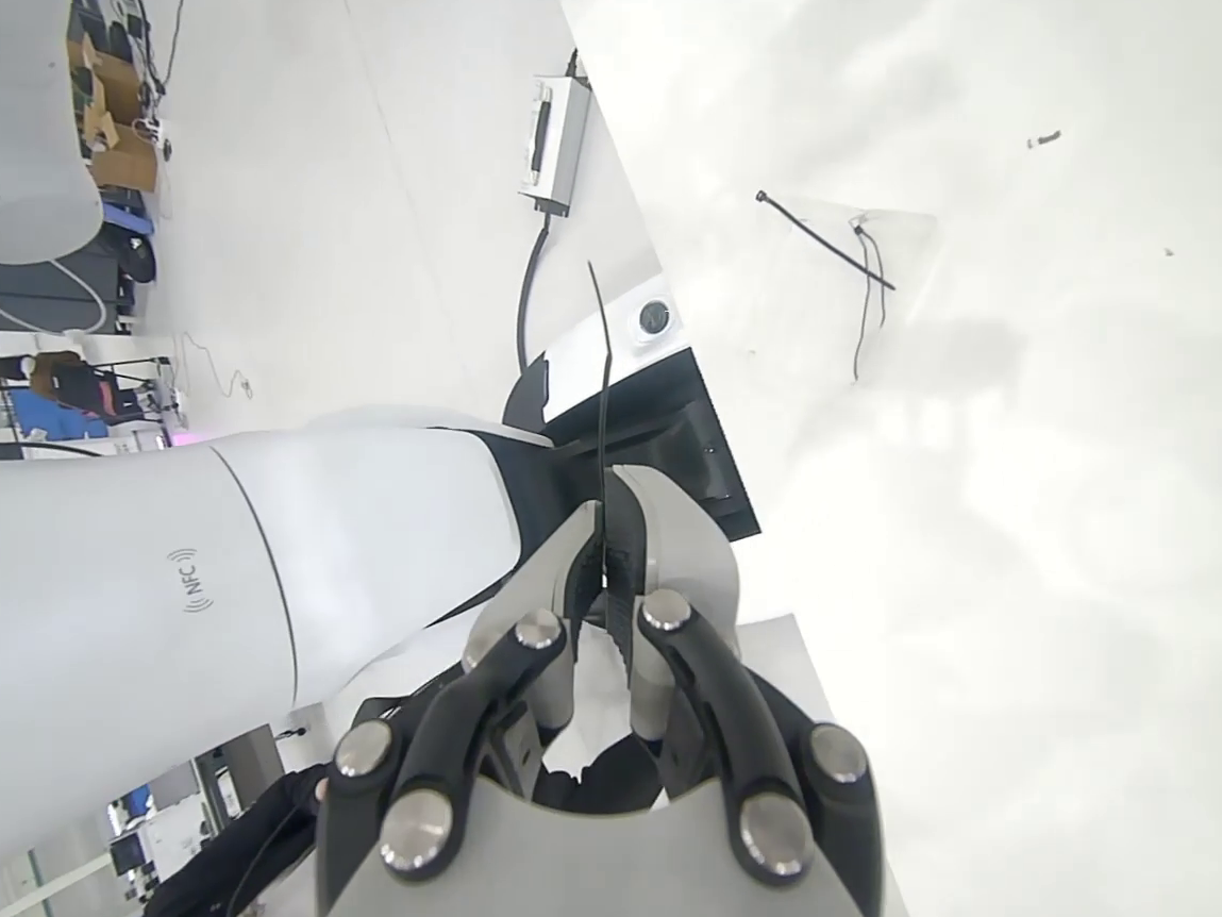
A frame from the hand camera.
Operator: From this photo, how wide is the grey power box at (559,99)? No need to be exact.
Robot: 13 cm
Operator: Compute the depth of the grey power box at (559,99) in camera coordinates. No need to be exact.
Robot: 110 cm
